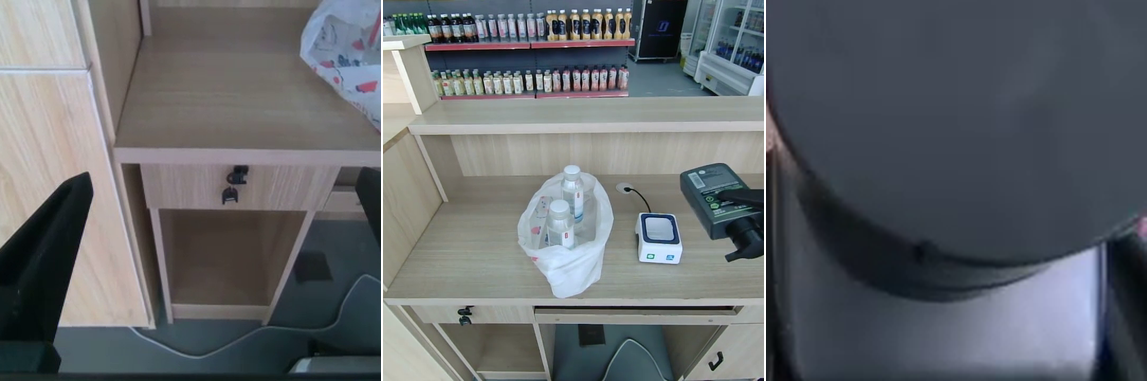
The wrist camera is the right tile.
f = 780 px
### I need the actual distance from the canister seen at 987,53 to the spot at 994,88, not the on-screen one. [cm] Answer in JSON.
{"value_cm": 0.3}

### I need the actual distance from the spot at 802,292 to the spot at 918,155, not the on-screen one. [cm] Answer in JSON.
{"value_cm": 2.9}

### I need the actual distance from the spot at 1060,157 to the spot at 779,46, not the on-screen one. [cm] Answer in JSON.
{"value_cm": 2.4}

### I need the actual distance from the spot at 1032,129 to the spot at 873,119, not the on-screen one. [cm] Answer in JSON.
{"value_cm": 1.3}

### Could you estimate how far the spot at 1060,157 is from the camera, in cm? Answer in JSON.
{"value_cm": 6.4}

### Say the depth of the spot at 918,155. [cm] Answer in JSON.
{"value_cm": 6.1}

